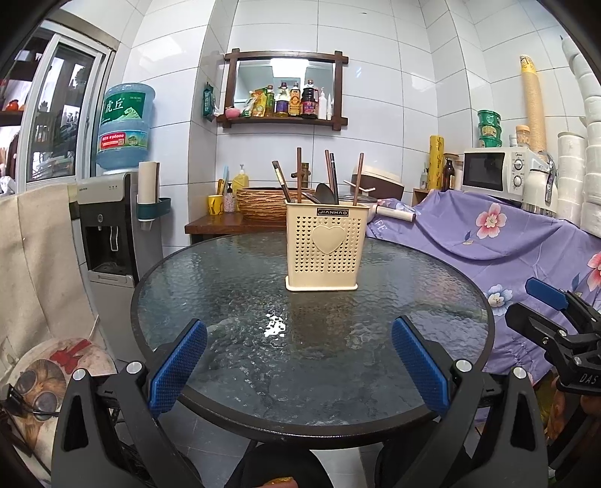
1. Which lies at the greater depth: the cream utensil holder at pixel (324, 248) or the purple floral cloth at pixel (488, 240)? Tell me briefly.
Probably the purple floral cloth.
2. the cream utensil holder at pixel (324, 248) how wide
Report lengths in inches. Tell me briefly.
Somewhere near 5.1 in.
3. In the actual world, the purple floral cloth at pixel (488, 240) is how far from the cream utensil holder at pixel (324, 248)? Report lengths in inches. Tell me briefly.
Around 29.5 in.
